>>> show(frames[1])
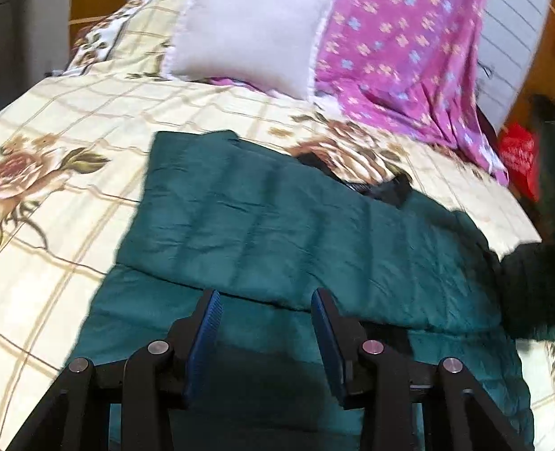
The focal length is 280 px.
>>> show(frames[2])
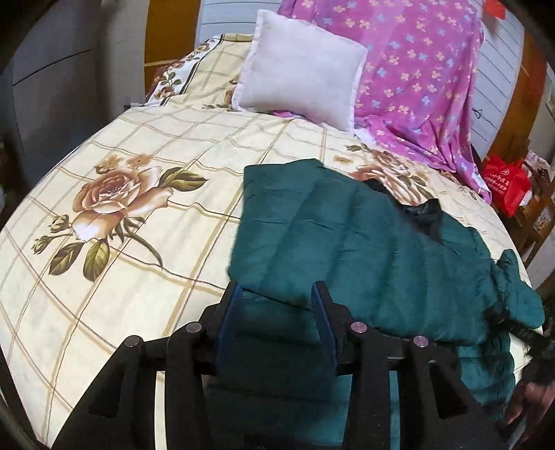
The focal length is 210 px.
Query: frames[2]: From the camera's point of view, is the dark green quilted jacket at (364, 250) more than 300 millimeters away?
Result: No.
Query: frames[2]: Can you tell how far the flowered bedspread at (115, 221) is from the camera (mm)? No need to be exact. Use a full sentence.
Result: By my estimate, the flowered bedspread at (115, 221) is 221 millimeters from the camera.
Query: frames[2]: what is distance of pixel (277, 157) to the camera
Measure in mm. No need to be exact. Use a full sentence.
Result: The range from the camera to pixel (277, 157) is 373 millimeters.
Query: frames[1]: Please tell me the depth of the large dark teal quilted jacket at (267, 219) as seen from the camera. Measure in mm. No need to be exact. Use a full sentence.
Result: The camera is separated from the large dark teal quilted jacket at (267, 219) by 226 millimeters.
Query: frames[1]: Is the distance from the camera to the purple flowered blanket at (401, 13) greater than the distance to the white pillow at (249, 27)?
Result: Yes.
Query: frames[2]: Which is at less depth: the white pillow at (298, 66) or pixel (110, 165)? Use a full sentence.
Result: Between the white pillow at (298, 66) and pixel (110, 165), the lens is nearest to pixel (110, 165).
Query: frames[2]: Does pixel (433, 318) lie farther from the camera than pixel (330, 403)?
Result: Yes.
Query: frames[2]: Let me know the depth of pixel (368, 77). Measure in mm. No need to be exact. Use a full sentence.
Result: The scene depth at pixel (368, 77) is 619 millimeters.
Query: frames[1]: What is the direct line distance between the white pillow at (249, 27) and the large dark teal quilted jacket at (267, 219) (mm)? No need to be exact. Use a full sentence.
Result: The white pillow at (249, 27) and the large dark teal quilted jacket at (267, 219) are 581 millimeters apart.
